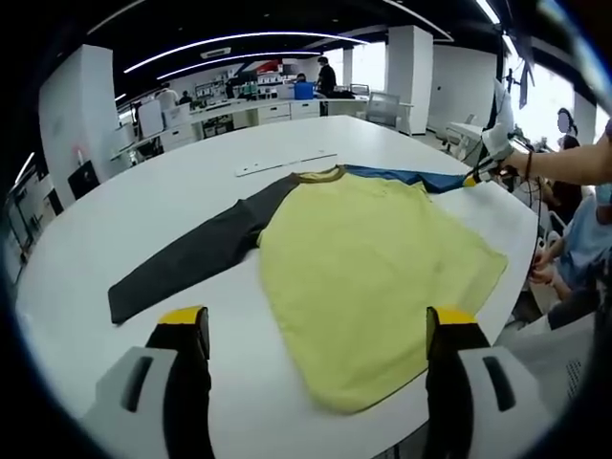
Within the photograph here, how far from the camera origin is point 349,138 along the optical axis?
707mm

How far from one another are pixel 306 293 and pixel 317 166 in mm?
354

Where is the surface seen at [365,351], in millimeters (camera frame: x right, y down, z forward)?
(49, 124, 165)

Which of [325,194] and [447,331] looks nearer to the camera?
[447,331]

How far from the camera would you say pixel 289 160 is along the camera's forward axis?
0.535 metres

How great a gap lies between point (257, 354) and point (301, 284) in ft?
0.319

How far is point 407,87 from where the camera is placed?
318.2 centimetres

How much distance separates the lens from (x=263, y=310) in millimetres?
207

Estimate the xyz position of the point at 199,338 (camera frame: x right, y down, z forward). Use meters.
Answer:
(-0.055, 0.054, 0.072)

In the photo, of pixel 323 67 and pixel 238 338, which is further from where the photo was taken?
pixel 323 67

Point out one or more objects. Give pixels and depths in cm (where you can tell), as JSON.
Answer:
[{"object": "white table", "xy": [124, 239]}, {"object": "garment", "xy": [368, 277], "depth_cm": 23.6}, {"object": "grey sleeve", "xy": [191, 258], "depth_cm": 25.9}]

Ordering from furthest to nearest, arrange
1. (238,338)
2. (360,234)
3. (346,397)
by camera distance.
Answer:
(360,234) → (238,338) → (346,397)

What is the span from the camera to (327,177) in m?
0.434

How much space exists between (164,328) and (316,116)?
2.654 metres

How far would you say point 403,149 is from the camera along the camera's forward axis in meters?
0.627

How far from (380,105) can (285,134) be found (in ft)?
7.778

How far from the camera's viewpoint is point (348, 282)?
23.2cm

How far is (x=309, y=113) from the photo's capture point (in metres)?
2.234
